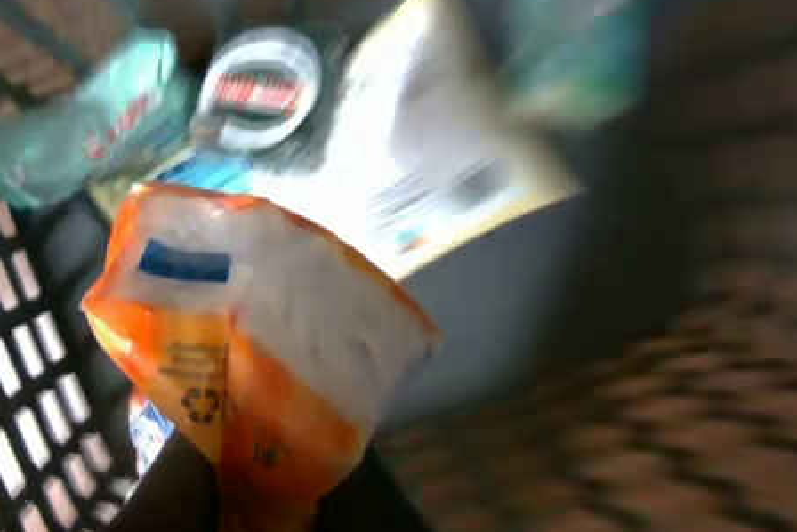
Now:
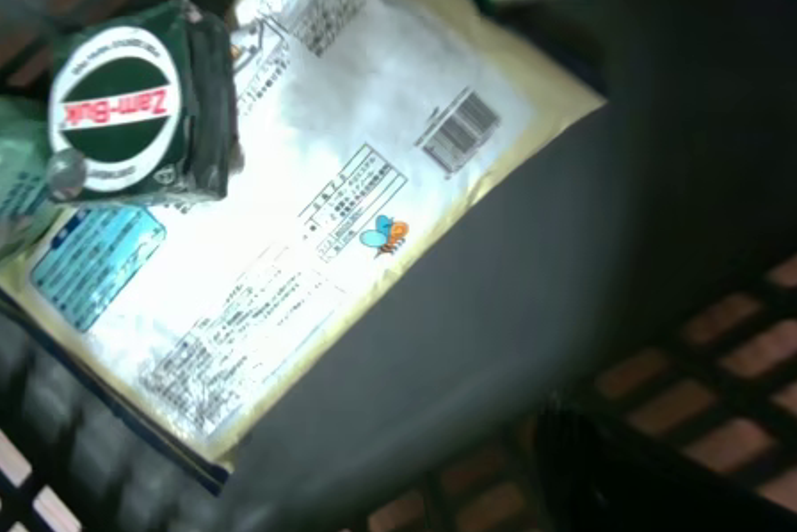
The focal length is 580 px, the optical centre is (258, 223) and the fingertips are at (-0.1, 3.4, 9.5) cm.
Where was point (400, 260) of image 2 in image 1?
[414, 261]
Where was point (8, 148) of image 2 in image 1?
[168, 98]
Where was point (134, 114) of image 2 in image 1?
[269, 103]
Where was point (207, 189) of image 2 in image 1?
[304, 167]
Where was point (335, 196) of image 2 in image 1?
[387, 200]
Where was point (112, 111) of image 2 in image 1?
[254, 96]
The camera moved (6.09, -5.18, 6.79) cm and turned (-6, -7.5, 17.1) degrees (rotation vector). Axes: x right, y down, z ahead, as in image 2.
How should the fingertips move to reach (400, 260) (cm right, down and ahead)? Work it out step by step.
Same point in image 1: (414, 261)
Lens distortion: small
With the camera's turn undone = (414, 261) rotated by (6, 7.5, -17.1) degrees = (494, 140)
Shift in y = 140 - 260 = -120 px
Pixels from centre = 140 - 223 = -83 px
Depth = (focal length × move down - pixels from centre × move ahead) / shift = (580 × (-5.18) - (-83) × 6.79) / (-120) = (-3004.4 - (-563.57)) / (-120) = -2440.83 / (-120) = 20.3 cm
Right of the camera = (x - centre x) × depth / focal length = (400 - 258) × 20.3 / 580 = 5.0 cm
Down from the camera = (y - centre y) × depth / focal length = (260 - 223) × 20.3 / 580 = 1.3 cm
From the fingertips = (right, down, depth) - fingertips = (5.0, 1.3, 20.3) - (-0.1, 3.4, 9.5) = (5.1, -2.1, 10.8) cm
Would closing now pinch that exact spot? no
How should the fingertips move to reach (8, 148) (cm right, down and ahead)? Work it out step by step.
Same point in image 1: (168, 98)
Lens distortion: small
With the camera's turn undone = (168, 98) rotated by (6, 7.5, -17.1) degrees = (200, 58)
Shift in x = 200 - 8 = 192 px
Pixels from centre = 200 - 258 = -58 px
Depth = (focal length × move right - pixels from centre × move ahead) / shift = (580 × 6.09 - (-58) × 6.79) / 192 = (3532.2 - (-393.82)) / 192 = 3926.02 / 192 = 20.4 cm
Right of the camera = (x - centre x) × depth / focal length = (8 - 258) × 20.4 / 580 = -8.8 cm
Down from the camera = (y - centre y) × depth / focal length = (148 - 223) × 20.4 / 580 = -2.6 cm
From the fingertips = (right, down, depth) - fingertips = (-8.8, -2.6, 20.4) - (-0.1, 3.4, 9.5) = (-8.7, -6.0, 10.9) cm
Would closing now pinch that exact spot? no
